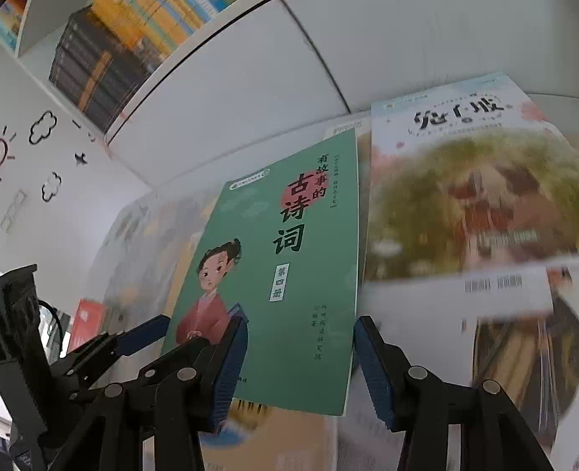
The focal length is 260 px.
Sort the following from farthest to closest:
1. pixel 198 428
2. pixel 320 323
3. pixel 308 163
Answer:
1. pixel 308 163
2. pixel 320 323
3. pixel 198 428

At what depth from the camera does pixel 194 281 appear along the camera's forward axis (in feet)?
0.727

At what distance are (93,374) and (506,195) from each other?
30.9cm

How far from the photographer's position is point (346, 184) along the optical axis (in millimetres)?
187

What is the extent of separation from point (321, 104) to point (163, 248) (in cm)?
28.6

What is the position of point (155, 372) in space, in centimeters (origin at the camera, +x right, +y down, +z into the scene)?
(-7.9, 7.8, 12.1)

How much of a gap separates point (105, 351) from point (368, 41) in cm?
37.7

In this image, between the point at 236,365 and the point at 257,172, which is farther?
the point at 257,172

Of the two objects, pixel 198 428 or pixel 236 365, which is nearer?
pixel 198 428

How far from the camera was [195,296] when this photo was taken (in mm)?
209

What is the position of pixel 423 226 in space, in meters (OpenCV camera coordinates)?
(0.077, -0.006, 0.136)

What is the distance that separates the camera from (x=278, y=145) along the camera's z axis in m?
0.330

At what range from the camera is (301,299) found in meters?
0.149

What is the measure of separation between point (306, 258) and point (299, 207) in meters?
0.050

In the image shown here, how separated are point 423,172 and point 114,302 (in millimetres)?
443

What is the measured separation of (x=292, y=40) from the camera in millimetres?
226

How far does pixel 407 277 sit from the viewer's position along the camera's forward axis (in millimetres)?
124

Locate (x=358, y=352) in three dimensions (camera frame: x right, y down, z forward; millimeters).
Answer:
(30, 50, 101)

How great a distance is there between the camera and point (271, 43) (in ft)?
0.768

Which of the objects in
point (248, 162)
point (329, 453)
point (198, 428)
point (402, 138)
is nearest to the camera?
point (198, 428)

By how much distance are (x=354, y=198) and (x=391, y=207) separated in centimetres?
2.7

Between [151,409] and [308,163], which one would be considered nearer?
[151,409]

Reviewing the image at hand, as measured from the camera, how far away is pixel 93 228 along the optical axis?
49.75 inches
